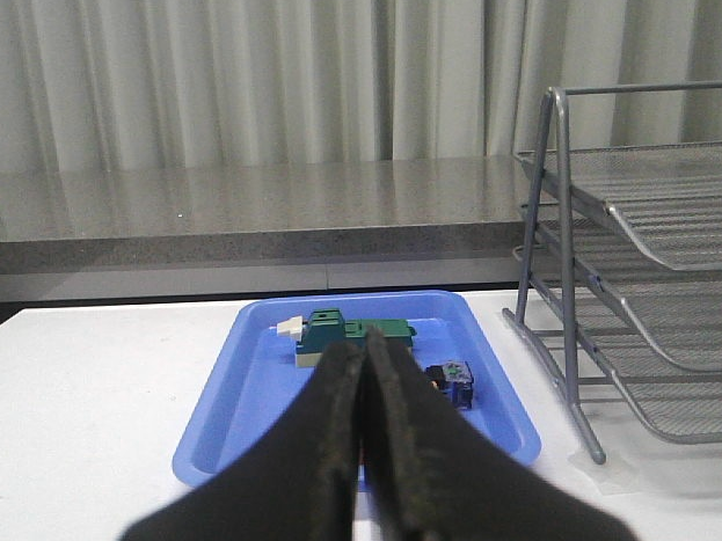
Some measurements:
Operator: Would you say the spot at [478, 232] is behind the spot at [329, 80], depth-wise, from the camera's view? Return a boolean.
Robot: False
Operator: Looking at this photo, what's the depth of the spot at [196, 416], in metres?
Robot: 0.459
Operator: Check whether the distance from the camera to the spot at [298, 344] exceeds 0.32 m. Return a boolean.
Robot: True
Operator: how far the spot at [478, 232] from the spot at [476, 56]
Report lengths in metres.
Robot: 0.634
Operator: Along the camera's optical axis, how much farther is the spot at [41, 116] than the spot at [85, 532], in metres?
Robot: 0.883
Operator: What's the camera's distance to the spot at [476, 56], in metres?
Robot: 1.208
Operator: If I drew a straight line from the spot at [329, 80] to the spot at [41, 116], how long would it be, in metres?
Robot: 0.652
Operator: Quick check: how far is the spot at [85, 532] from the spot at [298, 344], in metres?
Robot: 0.242
